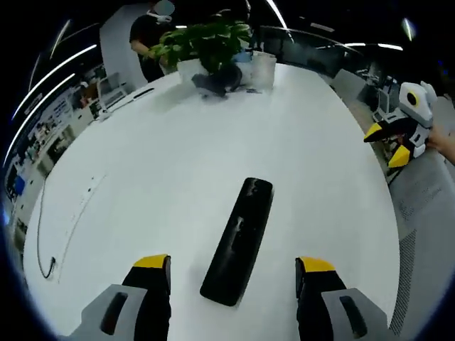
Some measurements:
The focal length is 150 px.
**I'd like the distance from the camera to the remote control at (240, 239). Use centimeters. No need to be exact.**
I'd say 14 centimeters.

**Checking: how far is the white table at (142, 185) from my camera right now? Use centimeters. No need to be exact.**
Close to 21 centimeters.

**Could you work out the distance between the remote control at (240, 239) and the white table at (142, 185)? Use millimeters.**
About 173 millimeters, straight-line.

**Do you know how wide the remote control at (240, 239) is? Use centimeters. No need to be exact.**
My estimate is 4 centimeters.

